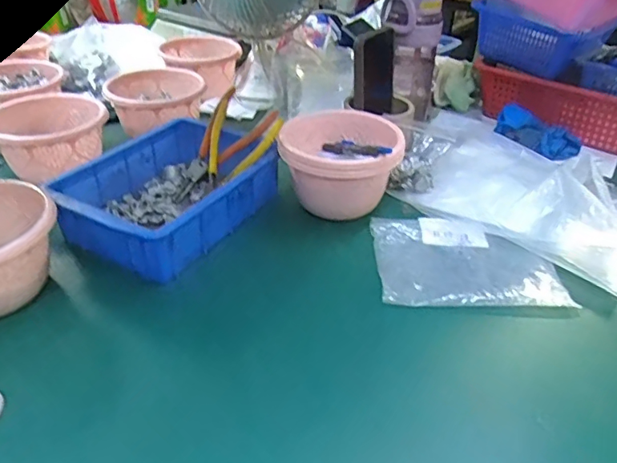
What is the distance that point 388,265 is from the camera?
0.571 m

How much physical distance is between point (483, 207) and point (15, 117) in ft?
2.032

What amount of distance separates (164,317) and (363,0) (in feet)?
8.489

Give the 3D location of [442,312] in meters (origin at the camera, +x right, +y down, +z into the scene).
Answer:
(0.135, 0.082, 0.512)

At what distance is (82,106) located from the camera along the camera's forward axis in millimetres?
706

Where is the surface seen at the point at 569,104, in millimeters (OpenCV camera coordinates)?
(430, -209, 840)

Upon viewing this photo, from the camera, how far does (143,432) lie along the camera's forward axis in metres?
0.404

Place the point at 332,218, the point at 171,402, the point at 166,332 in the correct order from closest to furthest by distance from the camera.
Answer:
the point at 171,402, the point at 166,332, the point at 332,218

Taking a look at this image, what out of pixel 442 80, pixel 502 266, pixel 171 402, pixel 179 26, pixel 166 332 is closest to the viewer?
pixel 171 402

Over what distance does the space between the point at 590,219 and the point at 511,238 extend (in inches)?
3.69

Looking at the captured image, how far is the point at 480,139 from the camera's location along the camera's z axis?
2.630ft

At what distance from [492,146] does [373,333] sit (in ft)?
1.399

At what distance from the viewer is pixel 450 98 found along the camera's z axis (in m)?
0.949

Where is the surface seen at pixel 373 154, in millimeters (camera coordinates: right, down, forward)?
(73, -88, 578)

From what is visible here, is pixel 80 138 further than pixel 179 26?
No

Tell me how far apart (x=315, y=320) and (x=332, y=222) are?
0.169m

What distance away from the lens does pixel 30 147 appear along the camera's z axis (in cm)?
62.9

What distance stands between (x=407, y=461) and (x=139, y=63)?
89.8 cm

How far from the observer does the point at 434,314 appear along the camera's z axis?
20.07 inches

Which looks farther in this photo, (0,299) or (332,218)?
(332,218)

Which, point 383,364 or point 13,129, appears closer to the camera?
point 383,364

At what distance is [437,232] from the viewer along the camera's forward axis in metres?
0.631

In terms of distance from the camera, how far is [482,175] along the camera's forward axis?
71.6 cm
